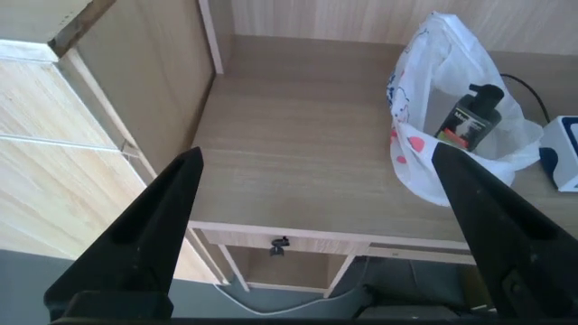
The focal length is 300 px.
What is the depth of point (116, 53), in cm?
32.1
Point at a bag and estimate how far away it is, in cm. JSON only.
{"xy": [444, 62], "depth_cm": 55.1}
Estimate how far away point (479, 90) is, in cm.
40.8
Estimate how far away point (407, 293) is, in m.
1.015
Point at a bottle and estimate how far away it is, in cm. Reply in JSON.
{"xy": [472, 118], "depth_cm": 42.9}
